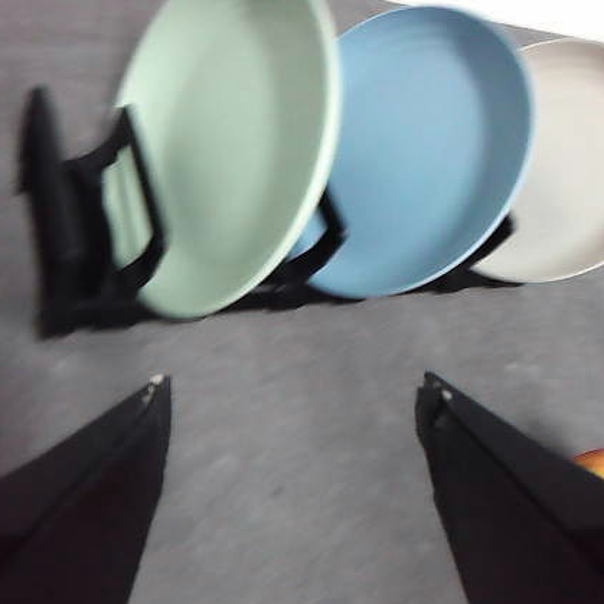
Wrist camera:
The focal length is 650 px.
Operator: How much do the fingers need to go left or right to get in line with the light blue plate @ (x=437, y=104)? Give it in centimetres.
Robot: 9.5 cm right
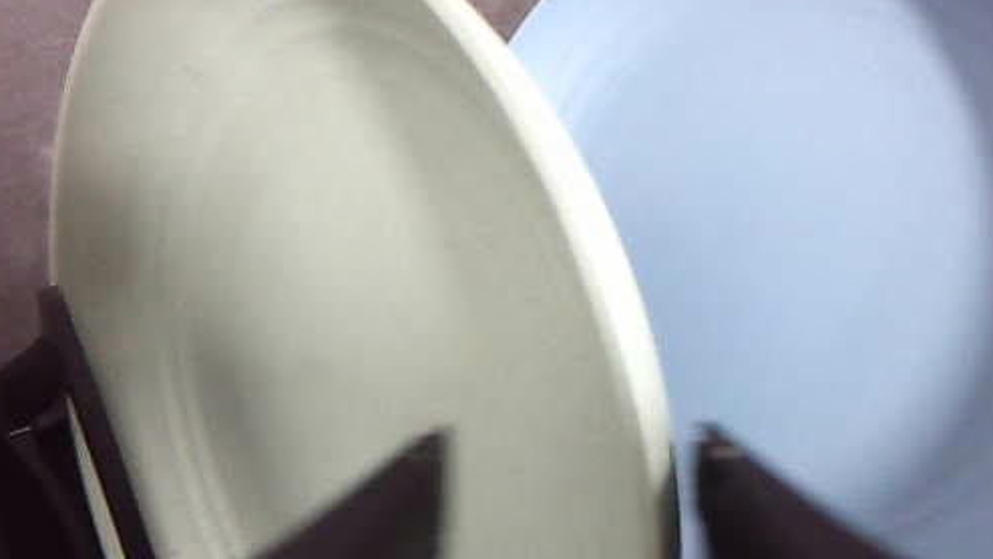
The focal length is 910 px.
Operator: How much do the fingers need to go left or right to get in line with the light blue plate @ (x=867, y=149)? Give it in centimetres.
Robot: 7.8 cm right
